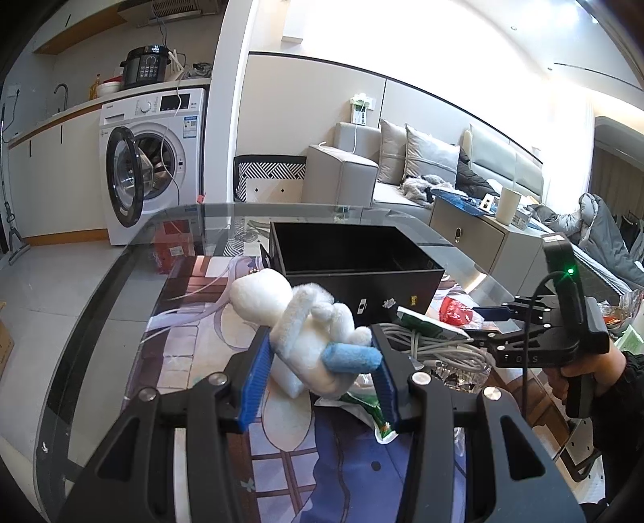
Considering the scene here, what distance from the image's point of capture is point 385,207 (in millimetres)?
1188

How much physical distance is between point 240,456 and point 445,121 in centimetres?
242.5

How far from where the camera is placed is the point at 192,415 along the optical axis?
5.6cm

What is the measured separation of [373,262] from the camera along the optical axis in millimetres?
353

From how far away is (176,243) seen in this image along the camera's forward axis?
36.7cm

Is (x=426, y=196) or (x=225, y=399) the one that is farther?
(x=426, y=196)

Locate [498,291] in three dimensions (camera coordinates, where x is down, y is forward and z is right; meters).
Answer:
(0.045, 0.380, 0.337)

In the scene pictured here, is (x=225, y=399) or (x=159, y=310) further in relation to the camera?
(x=159, y=310)

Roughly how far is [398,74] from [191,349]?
85.82 inches

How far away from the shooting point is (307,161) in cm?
163.8

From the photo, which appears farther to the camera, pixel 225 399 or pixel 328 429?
pixel 328 429

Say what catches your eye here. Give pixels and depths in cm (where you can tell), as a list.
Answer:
- open black box [362,290]: 22.2 cm
- sofa [403,181]: 133.6 cm
- washing machine [153,161]
- white plush toy [298,322]: 11.2 cm

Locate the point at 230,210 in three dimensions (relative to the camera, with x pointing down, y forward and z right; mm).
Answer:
(-131, 527, -206)

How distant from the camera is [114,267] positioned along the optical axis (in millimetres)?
284

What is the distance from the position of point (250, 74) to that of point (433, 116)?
1499mm

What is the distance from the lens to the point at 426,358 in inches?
7.57

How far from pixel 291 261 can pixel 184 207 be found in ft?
1.249

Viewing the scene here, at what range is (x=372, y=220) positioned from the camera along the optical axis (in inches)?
26.45
